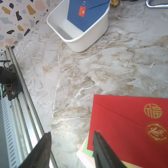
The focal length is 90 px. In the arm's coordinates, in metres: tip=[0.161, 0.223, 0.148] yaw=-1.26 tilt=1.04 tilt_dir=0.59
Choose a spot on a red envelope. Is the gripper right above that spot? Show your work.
Red envelope: pixel (143, 130)
Going straight down, the gripper lands at: (99, 139)
Offset right in the picture ≈ 0.082 m
Offset up in the picture ≈ 0.013 m
Picture right, in the arm's axes = (cos(yaw), sin(yaw)) = (cos(-1.26), sin(-1.26)) = (0.306, -0.952)
Picture up, in the arm's axes = (-sin(yaw), cos(yaw)) = (0.952, 0.306)
Move = offset right × picture right + offset up × picture up = 0.082 × (0.306, -0.952) + 0.013 × (0.952, 0.306) = (0.037, -0.074) m
Target = tip + move = (0.161, 0.223) + (0.037, -0.074) = (0.198, 0.149) m
Length of the move = √(0.037² + (-0.074)²) = 0.083 m
Lined up (within 0.02 m)? 0.083 ≥ 0.02, so no
